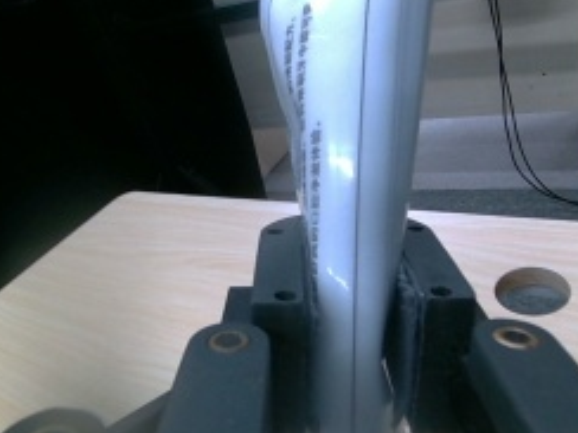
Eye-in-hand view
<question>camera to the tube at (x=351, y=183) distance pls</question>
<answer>3.1 inches</answer>
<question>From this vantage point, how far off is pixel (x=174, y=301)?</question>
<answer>18.8 inches</answer>
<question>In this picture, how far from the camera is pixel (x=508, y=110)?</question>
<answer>53.8 inches</answer>
